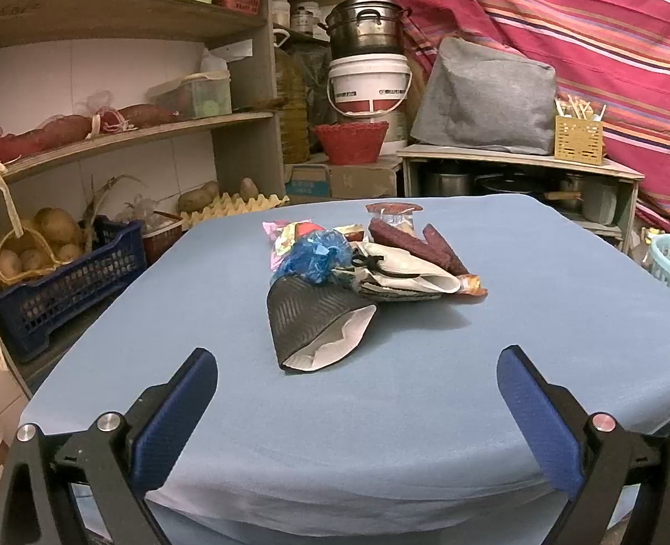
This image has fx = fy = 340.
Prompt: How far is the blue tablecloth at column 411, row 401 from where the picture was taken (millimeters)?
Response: 226

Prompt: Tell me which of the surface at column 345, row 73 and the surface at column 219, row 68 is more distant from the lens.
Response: surface at column 345, row 73

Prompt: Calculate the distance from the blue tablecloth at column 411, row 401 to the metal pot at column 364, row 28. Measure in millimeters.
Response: 1188

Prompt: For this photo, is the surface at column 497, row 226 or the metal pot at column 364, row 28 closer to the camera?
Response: surface at column 497, row 226

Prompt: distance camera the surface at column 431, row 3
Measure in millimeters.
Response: 995

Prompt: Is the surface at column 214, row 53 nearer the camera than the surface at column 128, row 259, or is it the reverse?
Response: surface at column 128, row 259

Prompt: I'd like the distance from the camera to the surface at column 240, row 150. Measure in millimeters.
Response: 1021

